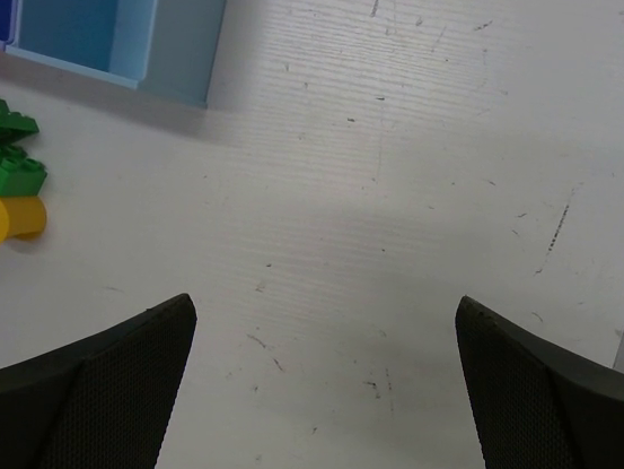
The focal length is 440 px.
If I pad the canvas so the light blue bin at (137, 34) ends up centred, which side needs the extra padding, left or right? left
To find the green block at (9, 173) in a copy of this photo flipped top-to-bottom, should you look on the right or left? left
